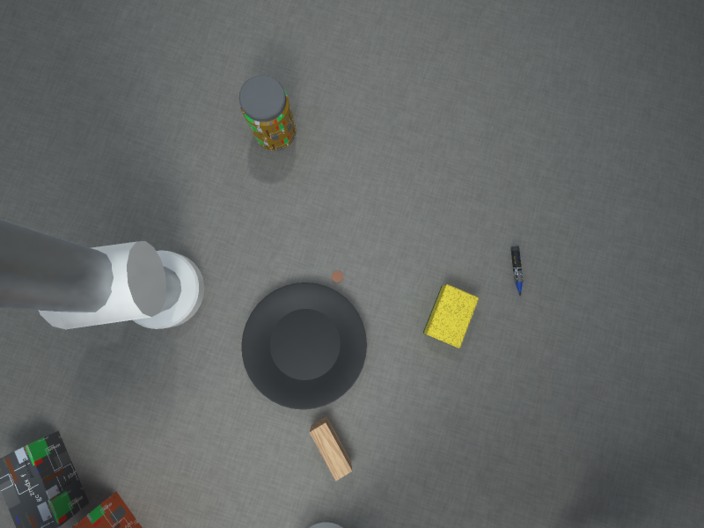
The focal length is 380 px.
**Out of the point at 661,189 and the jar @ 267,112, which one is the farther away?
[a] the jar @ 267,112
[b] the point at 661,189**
b

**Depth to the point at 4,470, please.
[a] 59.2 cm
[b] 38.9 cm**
a

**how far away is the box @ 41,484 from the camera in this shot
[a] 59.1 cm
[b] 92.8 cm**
a

